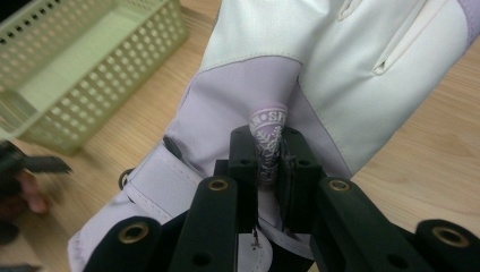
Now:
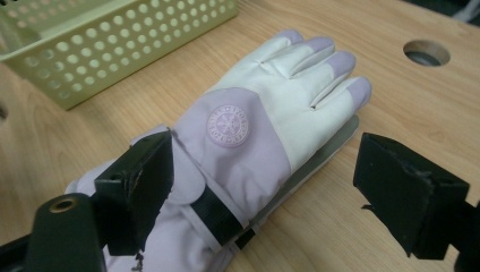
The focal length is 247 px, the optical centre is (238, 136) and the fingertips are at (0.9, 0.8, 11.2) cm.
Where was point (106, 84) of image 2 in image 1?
[97, 126]
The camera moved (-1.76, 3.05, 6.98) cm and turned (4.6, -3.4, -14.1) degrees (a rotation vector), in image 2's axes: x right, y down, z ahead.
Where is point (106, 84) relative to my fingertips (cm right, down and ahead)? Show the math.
Match in image 1: (97, 126)
Lens distortion: small
Without the rotation = (97, 126) rotated by (-4.6, 3.4, 14.1) degrees = (120, 115)
Disparity in y = 115 − 84 = 31 px
Pixels from centre = 115 − 136 = -21 px
Depth = (focal length × move down − pixels from centre × move ahead) / disparity = (247 × 3.05 − (-21) × 6.98) / 31 = (753.35 − (-146.58)) / 31 = 899.93 / 31 = 29.0 cm
Right of the camera ≈ -15.7 cm
Down from the camera ≈ -6.2 cm
From the fingertips = (right, down, depth) − fingertips = (-15.7, -6.2, 29.0) − (0.9, 0.8, 11.2) = (-16.6, -7.0, 17.8) cm
Between the fingers? no
